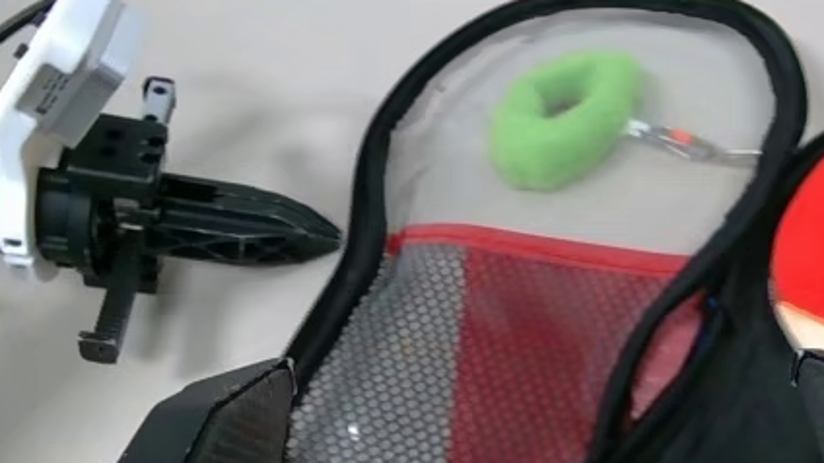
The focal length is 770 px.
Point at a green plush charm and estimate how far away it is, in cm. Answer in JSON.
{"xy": [560, 119], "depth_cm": 32.2}
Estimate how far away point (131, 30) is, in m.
0.281
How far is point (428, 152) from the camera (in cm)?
35.4
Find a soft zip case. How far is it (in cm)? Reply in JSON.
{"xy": [564, 174], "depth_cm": 31.7}
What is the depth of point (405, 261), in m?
0.306
